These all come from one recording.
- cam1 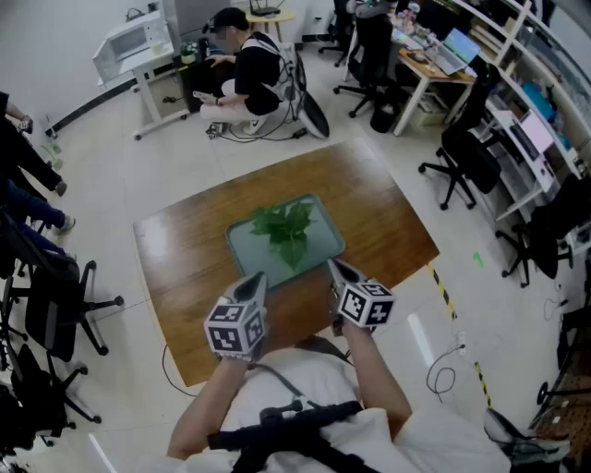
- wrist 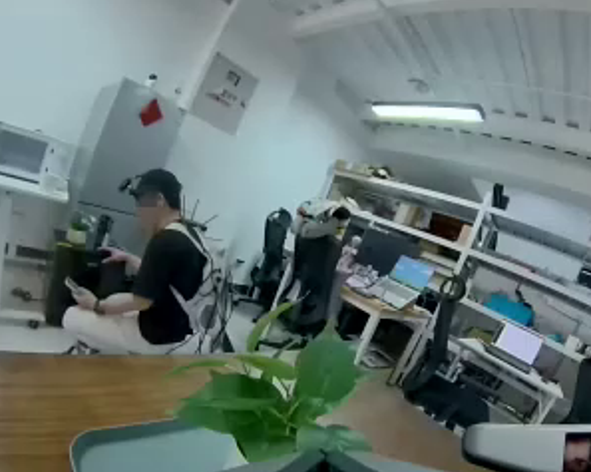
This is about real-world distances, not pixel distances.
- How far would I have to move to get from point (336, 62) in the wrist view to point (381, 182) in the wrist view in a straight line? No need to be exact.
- 149 cm
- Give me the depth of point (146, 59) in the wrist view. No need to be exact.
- 229 cm
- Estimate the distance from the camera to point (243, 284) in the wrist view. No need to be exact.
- 342 cm
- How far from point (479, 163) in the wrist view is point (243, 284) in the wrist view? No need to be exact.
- 311 cm
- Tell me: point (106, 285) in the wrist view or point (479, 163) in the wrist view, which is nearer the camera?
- point (106, 285) in the wrist view
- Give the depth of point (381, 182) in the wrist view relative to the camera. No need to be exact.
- 338 cm
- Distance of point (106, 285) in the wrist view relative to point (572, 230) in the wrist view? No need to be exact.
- 450 cm
